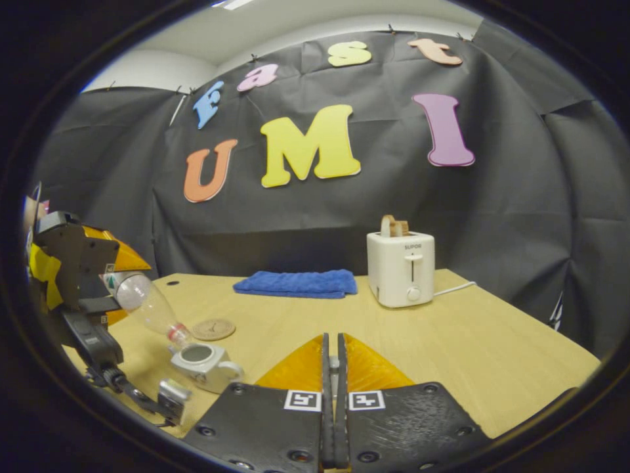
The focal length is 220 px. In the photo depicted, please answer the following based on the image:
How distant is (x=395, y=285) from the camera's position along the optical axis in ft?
1.35

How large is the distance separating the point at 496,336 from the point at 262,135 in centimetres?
102.5

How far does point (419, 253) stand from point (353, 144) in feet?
1.57

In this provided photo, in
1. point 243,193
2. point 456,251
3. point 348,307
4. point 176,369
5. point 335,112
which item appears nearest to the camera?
point 176,369

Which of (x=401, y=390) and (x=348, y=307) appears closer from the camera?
(x=401, y=390)

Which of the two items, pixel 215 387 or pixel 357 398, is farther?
pixel 215 387

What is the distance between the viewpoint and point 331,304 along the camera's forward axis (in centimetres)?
49.1

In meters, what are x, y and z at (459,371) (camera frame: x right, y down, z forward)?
(0.181, 0.188, 0.173)

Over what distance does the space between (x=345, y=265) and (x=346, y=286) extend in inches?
6.25

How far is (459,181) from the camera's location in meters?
0.55

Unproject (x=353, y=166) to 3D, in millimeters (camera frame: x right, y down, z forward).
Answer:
(122, -262, 669)

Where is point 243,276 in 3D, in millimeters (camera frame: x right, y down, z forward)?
(-306, 188, 876)

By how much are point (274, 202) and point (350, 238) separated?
31.8 centimetres

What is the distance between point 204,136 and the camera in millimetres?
940

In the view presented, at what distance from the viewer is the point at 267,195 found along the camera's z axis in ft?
2.62

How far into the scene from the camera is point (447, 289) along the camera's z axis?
0.47m

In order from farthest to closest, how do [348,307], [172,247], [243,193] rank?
1. [172,247]
2. [243,193]
3. [348,307]

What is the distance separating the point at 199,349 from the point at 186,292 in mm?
548

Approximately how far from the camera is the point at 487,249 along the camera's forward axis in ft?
1.76

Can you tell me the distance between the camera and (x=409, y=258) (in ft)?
1.30

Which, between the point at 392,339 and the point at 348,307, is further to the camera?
the point at 348,307

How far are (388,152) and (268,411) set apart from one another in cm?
72.6

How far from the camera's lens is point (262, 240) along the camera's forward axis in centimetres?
81.4
